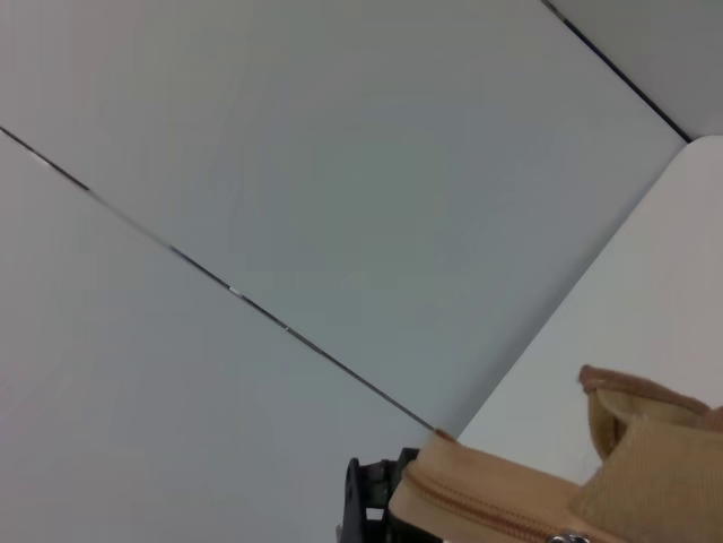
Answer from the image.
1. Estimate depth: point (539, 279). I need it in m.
0.706
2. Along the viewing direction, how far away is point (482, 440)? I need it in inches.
26.4
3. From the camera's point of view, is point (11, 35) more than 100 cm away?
No
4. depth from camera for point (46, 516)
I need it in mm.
665
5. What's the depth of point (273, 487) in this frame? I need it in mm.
705
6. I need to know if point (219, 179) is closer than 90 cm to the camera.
Yes
